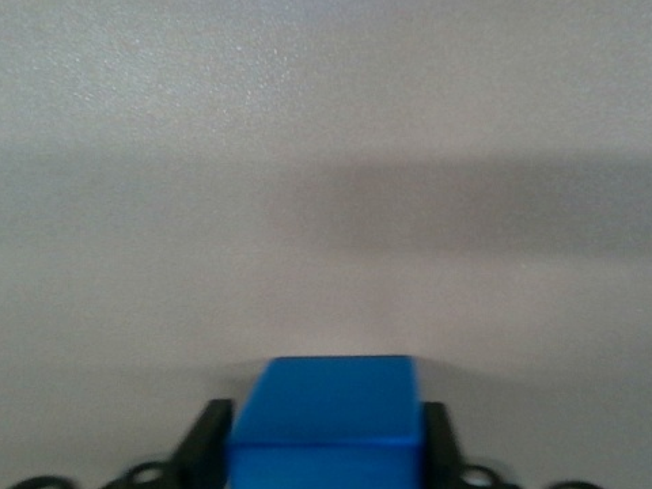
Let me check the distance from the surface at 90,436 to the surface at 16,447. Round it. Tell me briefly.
About 3 centimetres, straight-line.
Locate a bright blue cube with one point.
323,447
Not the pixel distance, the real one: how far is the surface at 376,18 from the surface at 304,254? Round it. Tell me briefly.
Close to 7 centimetres.
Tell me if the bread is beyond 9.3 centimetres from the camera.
No bread in view, so I can't say.
